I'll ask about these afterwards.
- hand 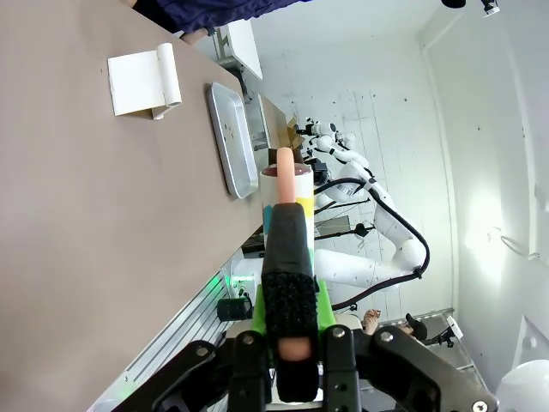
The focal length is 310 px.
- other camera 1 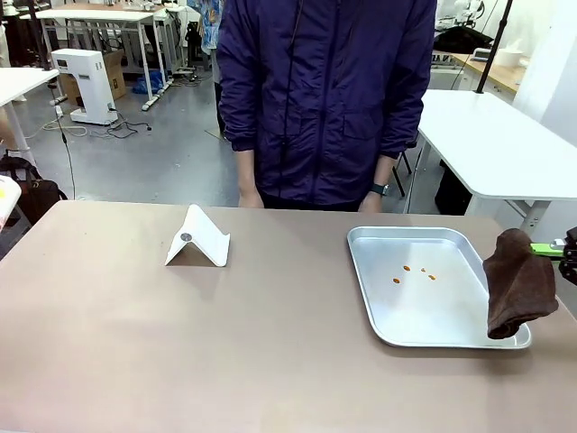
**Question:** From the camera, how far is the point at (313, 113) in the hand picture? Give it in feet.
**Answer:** Depth: 12.9 feet.

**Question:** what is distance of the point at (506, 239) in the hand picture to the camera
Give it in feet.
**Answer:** I'd estimate 7.8 feet.

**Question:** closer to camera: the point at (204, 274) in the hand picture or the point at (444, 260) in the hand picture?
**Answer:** The point at (204, 274) in the hand picture is closest.

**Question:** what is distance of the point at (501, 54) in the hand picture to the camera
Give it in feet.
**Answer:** About 5.6 feet from the camera.

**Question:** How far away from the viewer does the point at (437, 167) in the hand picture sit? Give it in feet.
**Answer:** Somewhere near 12.0 feet.

